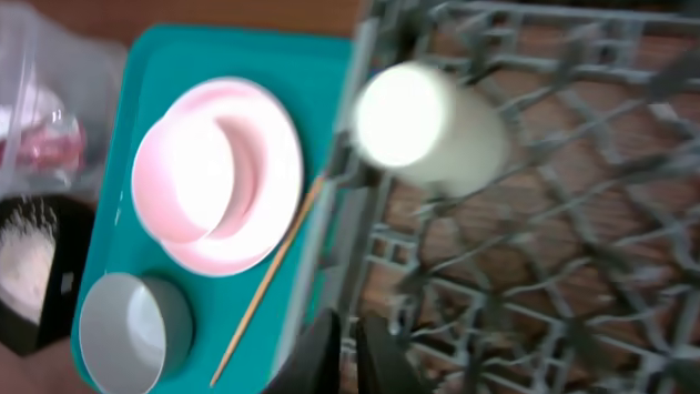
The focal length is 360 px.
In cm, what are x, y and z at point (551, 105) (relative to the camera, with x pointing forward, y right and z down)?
(25.2, 14.1, -6.4)

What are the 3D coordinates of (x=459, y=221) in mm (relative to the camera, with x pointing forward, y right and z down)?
(272, 83, 18)

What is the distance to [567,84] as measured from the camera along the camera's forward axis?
0.249 meters

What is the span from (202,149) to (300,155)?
11.7 cm

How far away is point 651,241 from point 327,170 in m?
0.209

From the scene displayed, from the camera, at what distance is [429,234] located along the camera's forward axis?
28.0 centimetres

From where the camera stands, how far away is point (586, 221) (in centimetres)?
24.1

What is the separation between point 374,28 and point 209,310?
1.009 feet

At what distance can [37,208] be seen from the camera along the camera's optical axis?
461mm

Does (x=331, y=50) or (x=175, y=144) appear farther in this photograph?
(x=175, y=144)

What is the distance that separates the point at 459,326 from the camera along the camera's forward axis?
0.893ft

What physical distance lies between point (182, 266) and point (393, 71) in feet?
1.019

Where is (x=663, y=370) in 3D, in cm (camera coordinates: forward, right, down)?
(22.1, 19.2, 10.6)

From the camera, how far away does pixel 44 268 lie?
18.19 inches

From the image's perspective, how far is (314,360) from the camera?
0.066 metres

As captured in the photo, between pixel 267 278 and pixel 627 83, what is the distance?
1.034 feet

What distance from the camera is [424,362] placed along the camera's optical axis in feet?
0.927

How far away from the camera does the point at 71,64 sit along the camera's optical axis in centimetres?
35.8

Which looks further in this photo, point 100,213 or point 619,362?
point 100,213

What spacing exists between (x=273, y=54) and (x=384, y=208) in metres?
0.187

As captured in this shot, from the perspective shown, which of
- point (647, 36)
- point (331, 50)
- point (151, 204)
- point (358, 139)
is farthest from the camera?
point (151, 204)

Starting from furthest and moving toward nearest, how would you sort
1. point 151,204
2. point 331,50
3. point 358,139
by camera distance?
point 151,204 → point 331,50 → point 358,139

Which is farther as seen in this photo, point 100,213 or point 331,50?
point 100,213
